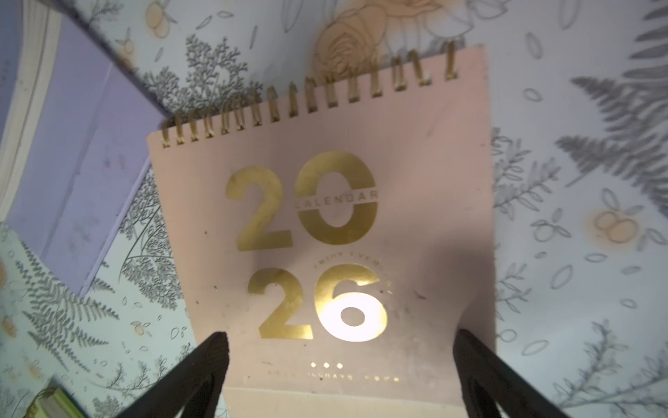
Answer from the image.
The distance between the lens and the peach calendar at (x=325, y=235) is 98 mm.
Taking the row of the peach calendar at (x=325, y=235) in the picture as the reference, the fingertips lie below it.
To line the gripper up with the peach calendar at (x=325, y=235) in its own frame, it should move 6 mm to the left and 35 mm up.
